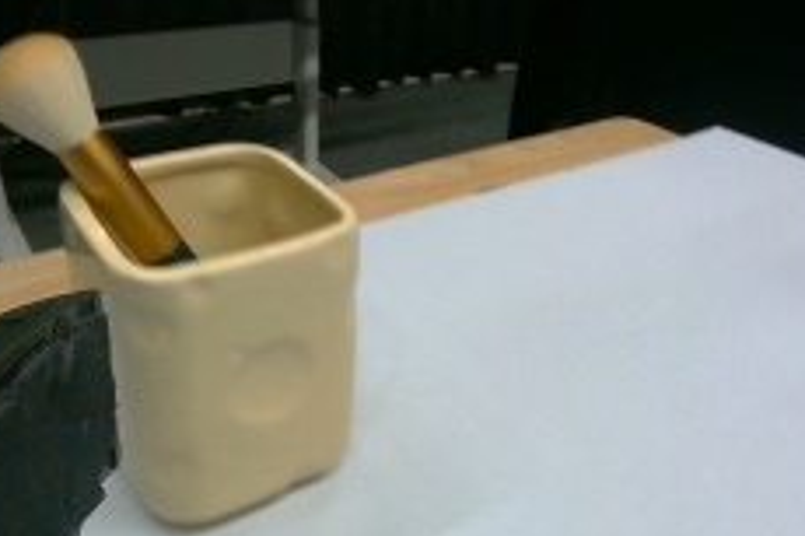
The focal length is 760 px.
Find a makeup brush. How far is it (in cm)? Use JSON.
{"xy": [75, 141], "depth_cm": 23.6}
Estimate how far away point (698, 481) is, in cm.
31.7
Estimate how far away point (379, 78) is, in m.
2.54
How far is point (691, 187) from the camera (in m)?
0.57
